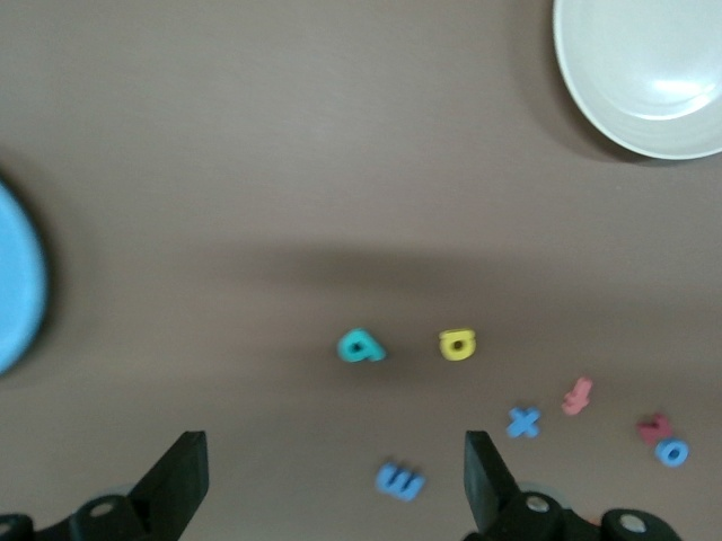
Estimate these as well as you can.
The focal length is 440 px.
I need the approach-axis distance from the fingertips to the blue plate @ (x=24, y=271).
approx. 16.0 cm
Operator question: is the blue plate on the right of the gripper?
no
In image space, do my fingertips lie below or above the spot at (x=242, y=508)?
above
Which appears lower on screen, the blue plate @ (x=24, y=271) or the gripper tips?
the gripper tips
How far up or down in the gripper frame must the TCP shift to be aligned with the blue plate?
up 5.2 cm
